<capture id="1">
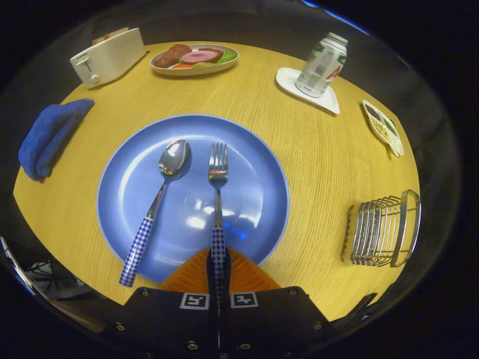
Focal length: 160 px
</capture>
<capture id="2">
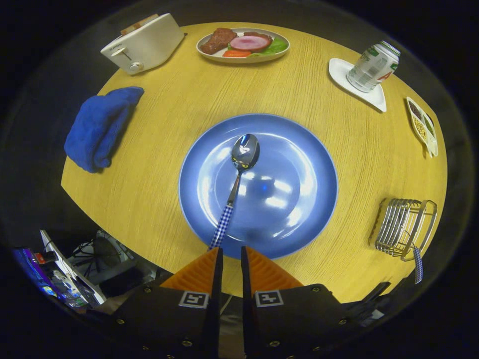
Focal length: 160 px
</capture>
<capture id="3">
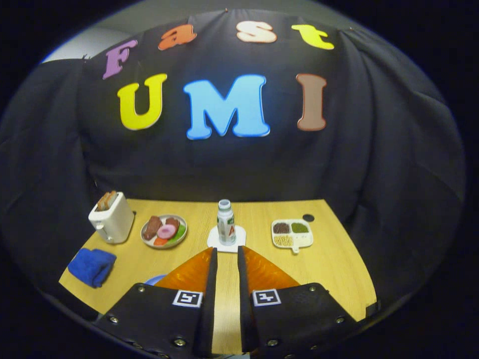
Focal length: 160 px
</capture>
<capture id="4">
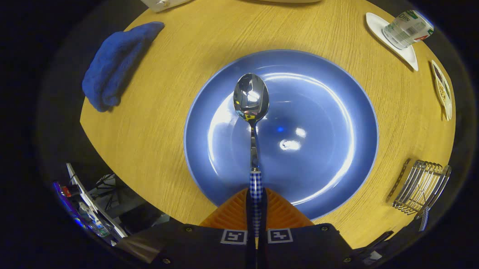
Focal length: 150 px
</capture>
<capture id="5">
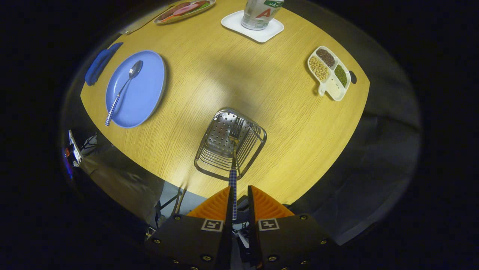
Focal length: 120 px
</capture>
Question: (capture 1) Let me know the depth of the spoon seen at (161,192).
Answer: The camera is separated from the spoon seen at (161,192) by 157 mm.

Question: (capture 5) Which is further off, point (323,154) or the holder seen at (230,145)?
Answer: Of point (323,154) and the holder seen at (230,145), the more distant from the viewpoint is point (323,154).

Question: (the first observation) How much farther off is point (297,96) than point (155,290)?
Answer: Relative to the camera, point (297,96) is deeper than point (155,290) by 206 mm.

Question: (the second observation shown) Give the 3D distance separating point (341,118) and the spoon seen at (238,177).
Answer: A straight line from point (341,118) to the spoon seen at (238,177) would be 209 mm long.

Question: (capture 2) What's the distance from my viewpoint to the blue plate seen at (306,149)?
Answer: The blue plate seen at (306,149) is at a depth of 207 mm.

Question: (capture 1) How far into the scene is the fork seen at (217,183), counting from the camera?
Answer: The distance between the lens and the fork seen at (217,183) is 175 mm.

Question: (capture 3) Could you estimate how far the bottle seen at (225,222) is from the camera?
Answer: The camera is separated from the bottle seen at (225,222) by 472 mm.

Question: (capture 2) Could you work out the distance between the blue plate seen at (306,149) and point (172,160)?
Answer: The distance of the blue plate seen at (306,149) from point (172,160) is about 195 mm.

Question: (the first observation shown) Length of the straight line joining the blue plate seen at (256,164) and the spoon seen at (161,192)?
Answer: A string stretched from the blue plate seen at (256,164) to the spoon seen at (161,192) would measure 111 mm.

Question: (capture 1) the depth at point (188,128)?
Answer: The depth of point (188,128) is 185 mm.

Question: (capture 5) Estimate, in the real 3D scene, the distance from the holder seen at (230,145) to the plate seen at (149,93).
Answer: In the real scene, the holder seen at (230,145) and the plate seen at (149,93) are separated by 225 mm, point to point.

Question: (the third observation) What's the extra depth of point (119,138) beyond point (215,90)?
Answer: From the viewpoint, point (119,138) is farther than point (215,90) by approximately 108 mm.

